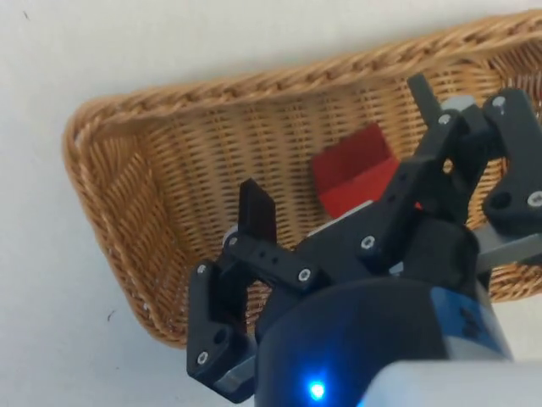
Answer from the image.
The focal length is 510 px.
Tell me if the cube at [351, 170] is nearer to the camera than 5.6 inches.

No

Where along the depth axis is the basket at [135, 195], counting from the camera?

13.3 inches

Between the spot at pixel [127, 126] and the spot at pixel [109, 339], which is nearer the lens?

The spot at pixel [127, 126]

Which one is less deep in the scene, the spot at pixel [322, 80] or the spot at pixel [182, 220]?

The spot at pixel [322, 80]

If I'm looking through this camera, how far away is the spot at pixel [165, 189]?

14.1 inches

